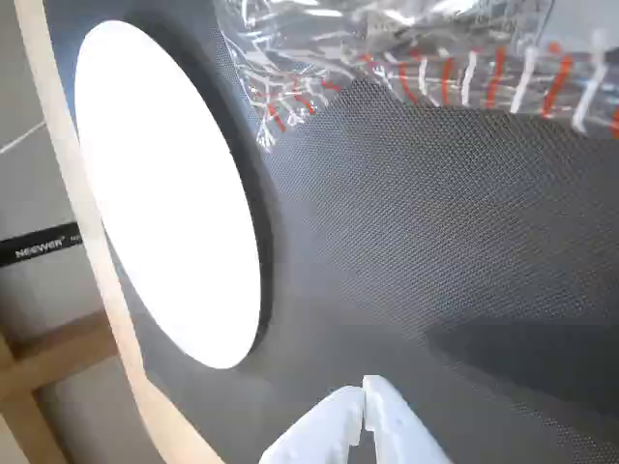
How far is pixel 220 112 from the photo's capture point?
172 millimetres

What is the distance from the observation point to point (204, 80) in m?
0.171

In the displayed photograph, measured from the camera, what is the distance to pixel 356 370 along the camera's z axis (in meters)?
0.176

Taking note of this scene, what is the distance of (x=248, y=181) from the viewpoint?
0.174 metres

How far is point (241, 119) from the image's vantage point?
0.544 ft

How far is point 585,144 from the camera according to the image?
0.098 meters

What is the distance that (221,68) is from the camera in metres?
0.162
